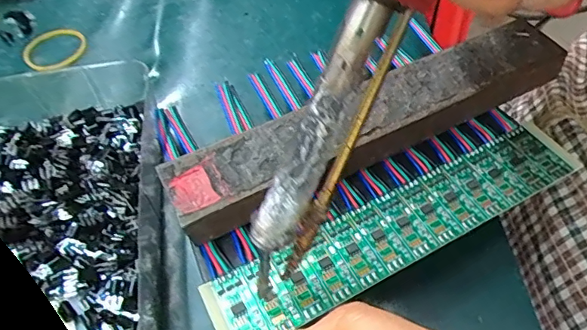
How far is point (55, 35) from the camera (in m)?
0.28
